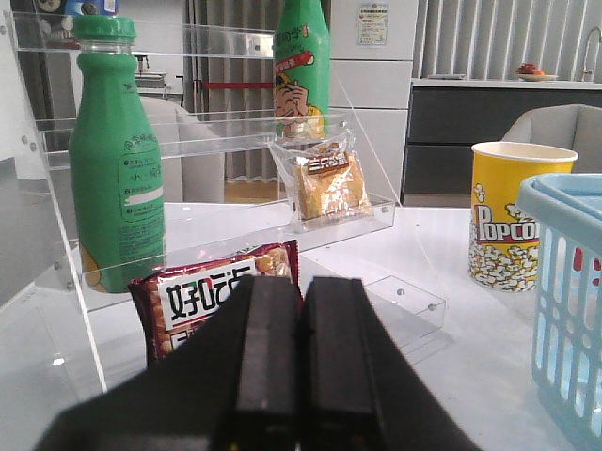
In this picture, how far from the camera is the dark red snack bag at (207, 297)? Maybe 13.7 inches.
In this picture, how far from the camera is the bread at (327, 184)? Maybe 19.5 inches.
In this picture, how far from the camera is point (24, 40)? Maybe 16.4 inches.
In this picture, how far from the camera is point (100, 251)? Maybe 13.9 inches.
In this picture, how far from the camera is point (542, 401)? Maybe 15.7 inches.
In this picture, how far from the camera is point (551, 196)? Maybe 13.5 inches.
